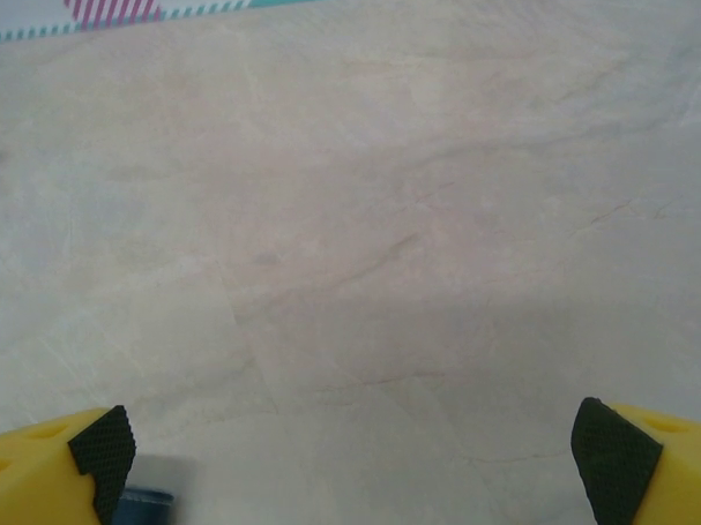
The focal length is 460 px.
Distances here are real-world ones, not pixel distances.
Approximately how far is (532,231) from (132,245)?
0.673 ft

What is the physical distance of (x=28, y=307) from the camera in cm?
23.0

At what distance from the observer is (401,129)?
26.1 cm

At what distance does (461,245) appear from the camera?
213mm

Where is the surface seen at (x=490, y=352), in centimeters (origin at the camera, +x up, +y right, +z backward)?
(-3.6, 5.6, -18.3)

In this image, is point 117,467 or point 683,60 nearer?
point 117,467

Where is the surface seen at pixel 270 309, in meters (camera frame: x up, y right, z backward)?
(-0.022, -0.037, -0.208)

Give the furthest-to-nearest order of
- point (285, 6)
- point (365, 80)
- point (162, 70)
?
1. point (285, 6)
2. point (162, 70)
3. point (365, 80)

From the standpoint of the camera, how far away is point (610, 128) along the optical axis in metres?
0.239

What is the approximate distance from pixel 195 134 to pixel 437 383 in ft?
0.704

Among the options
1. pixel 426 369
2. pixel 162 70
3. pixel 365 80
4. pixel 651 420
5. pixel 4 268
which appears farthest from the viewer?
pixel 162 70

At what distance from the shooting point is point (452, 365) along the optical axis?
0.182 m

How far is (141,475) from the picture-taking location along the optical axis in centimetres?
17.6

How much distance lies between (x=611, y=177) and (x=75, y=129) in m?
0.335

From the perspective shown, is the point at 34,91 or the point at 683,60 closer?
the point at 683,60

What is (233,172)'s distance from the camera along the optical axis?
0.263 meters

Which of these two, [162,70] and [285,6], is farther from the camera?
[285,6]

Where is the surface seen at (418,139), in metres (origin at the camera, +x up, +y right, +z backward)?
(0.070, 0.038, -0.255)

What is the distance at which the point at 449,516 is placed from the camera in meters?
0.154

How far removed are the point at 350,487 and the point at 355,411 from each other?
2.7 cm

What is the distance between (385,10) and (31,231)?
282 millimetres

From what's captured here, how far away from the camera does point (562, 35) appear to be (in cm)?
28.9

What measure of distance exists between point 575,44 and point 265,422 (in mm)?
285
